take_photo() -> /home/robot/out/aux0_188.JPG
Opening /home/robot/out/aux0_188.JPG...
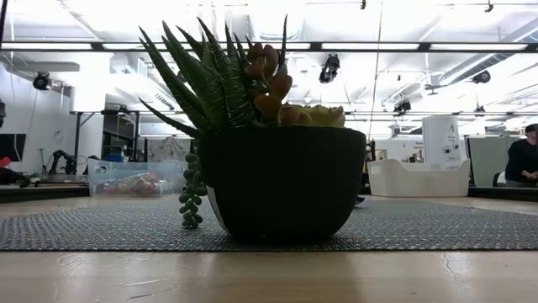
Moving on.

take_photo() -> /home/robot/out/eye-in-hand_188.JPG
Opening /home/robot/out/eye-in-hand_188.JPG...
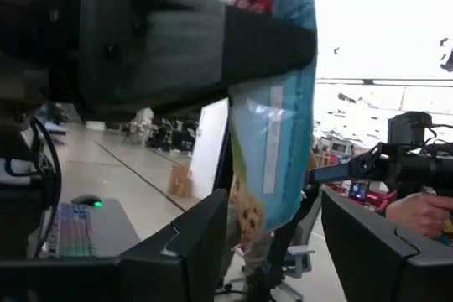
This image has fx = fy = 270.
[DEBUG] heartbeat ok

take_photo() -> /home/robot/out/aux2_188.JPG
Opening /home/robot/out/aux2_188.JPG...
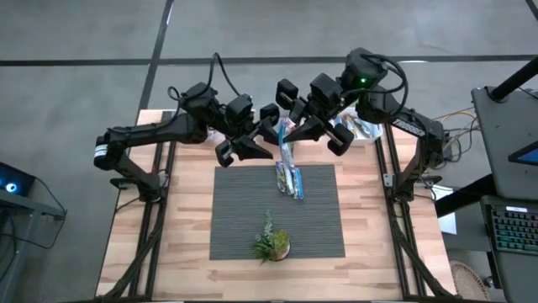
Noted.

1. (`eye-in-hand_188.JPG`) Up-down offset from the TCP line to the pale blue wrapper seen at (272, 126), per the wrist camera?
0.029 m up.
